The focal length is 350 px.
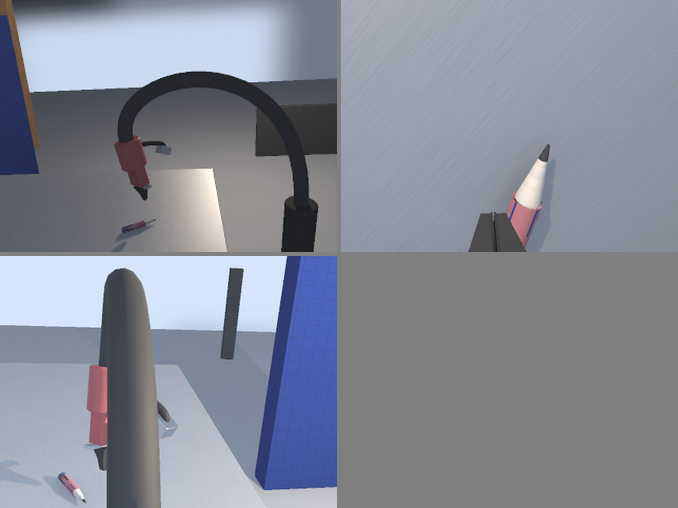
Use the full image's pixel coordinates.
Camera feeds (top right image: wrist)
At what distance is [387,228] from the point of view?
7.45 inches

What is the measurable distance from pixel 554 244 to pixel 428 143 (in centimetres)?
11.4

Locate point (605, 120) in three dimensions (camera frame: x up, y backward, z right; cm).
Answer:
(0.3, -19.9, 5.1)

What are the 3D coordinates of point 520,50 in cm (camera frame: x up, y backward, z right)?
(3.5, -16.5, 0.5)

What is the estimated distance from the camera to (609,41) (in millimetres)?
177

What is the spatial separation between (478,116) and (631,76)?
8.2cm

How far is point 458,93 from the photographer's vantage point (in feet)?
0.542

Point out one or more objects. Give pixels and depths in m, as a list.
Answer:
- marker (528, 200): 0.190 m

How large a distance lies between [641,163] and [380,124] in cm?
15.4

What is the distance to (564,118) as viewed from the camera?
190 millimetres

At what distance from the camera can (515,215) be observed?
0.194 m

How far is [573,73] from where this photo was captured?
17.9cm

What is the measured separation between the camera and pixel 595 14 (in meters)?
0.168

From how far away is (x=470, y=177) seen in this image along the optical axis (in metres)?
0.190
